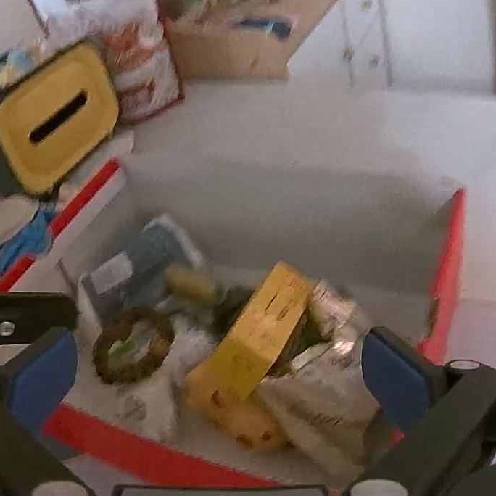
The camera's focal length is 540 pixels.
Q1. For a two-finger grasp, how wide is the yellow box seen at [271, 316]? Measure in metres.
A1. 0.031

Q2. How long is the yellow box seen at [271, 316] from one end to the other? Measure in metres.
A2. 0.101

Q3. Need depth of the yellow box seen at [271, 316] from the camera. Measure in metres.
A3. 0.308

